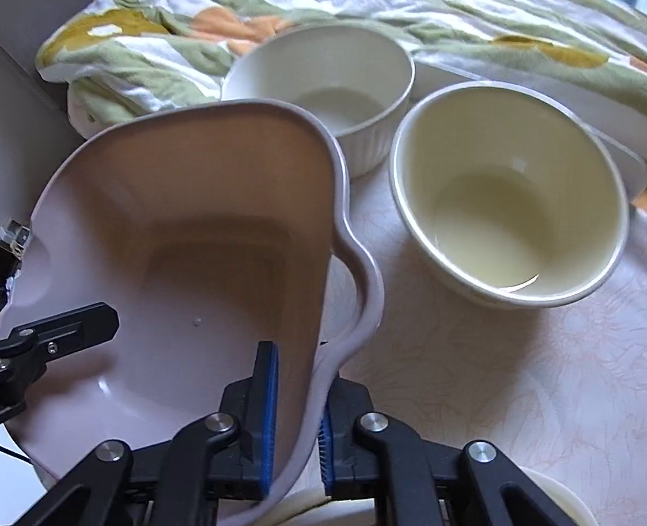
[INFO] estimated depth of the spot at x=290, y=357 (metres): 0.143
[INFO] the spot at x=76, y=425 or the spot at x=309, y=27 farther away: spot at x=309, y=27
[INFO] the spot at x=68, y=167 distance to camera (metres): 0.136
[INFO] 3D distance between the spot at x=570, y=239 and the spot at x=242, y=171 (metres): 0.157
[INFO] the spot at x=570, y=239 depth estimate (metres): 0.142
